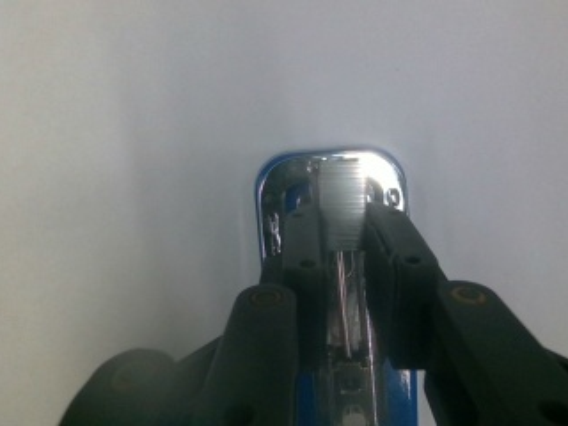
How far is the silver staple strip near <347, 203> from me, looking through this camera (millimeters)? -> 97
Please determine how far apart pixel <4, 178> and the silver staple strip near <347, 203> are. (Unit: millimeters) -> 144
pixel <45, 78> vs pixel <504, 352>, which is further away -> pixel <45, 78>
